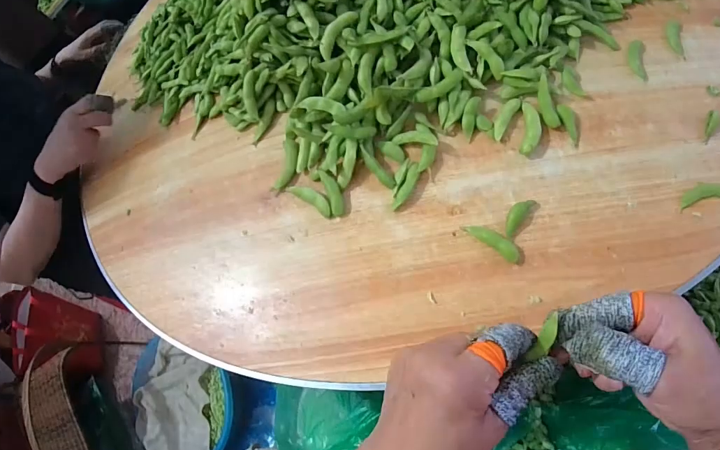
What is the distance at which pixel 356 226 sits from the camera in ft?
1.22

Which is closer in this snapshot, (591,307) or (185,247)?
(591,307)

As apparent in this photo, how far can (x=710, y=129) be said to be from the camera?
283 millimetres

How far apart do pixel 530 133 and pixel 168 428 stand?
47.26 inches

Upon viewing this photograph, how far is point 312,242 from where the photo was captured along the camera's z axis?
38.3cm

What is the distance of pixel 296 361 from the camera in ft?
1.13

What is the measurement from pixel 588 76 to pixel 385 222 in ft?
0.78

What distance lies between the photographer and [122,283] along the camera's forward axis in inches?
18.29

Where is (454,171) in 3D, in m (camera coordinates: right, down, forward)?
(0.079, -0.046, 0.359)

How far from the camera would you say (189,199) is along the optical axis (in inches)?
18.33

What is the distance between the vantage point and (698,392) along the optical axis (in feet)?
0.49

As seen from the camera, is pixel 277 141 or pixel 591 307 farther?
pixel 277 141

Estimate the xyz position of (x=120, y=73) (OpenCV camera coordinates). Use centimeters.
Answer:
(-46.4, -29.6, 69.5)

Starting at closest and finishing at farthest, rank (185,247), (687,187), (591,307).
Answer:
(591,307) < (687,187) < (185,247)

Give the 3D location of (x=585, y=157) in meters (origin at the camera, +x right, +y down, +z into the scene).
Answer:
(0.185, -0.062, 0.322)

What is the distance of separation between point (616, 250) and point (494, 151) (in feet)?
0.43

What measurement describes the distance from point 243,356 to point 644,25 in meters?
0.52

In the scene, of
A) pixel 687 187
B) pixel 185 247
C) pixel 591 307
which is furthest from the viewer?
pixel 185 247

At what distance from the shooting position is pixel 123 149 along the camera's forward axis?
22.22 inches

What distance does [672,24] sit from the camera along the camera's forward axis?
335 mm

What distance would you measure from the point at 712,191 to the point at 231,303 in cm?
44.0

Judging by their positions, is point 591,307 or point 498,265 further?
point 498,265

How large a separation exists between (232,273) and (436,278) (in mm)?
197
